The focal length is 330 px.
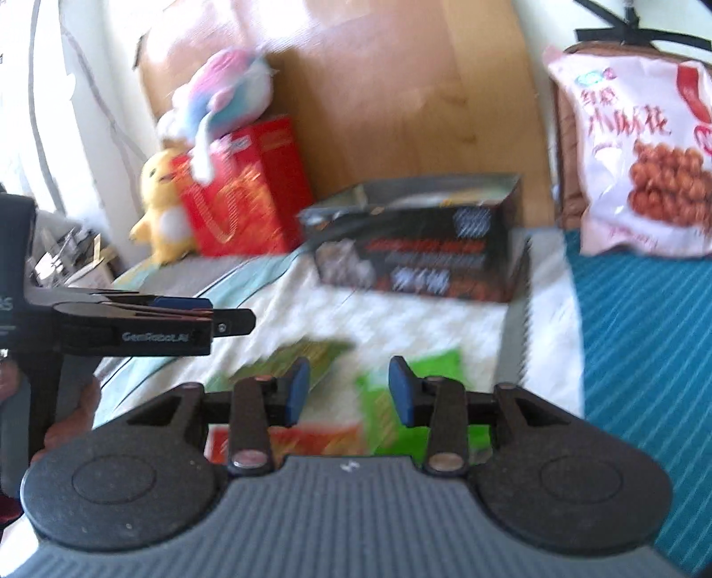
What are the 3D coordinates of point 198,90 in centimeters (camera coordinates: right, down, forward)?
(-20.4, -26.7, 36.5)

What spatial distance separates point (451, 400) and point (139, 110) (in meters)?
0.913

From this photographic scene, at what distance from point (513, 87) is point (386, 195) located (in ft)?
0.708

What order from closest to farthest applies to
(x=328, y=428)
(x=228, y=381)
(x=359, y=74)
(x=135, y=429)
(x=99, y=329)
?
(x=135, y=429), (x=99, y=329), (x=328, y=428), (x=228, y=381), (x=359, y=74)

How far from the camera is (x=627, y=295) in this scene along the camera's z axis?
19.4 centimetres

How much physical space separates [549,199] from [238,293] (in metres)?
0.423

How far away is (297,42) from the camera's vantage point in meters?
0.400

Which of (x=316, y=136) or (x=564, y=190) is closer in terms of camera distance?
(x=564, y=190)

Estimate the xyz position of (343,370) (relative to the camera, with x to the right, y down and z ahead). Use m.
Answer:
(-0.003, 0.061, 0.231)

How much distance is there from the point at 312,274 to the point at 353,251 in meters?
0.096

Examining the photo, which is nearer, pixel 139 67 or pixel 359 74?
pixel 359 74

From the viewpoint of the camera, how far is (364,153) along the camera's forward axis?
0.463 meters

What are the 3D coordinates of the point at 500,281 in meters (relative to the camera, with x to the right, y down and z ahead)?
(0.119, -0.003, 0.239)

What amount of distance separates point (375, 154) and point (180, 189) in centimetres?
34.8

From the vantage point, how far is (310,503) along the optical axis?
0.149 feet

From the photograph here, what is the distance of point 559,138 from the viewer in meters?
0.321

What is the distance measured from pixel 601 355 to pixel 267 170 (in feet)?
1.447

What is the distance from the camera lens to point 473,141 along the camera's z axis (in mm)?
383

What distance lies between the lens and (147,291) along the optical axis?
488mm

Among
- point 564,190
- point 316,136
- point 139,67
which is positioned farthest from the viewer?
point 139,67

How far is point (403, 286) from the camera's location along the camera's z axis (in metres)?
0.294

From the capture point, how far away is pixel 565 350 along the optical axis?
0.590ft
